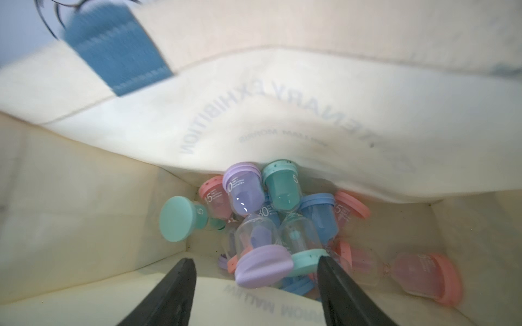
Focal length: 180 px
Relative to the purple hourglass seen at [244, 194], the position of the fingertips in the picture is lower.
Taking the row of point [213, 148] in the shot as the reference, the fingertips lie below it.
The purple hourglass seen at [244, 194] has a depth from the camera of 0.176 meters.
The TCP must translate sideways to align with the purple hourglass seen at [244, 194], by 0.013 meters to the left.
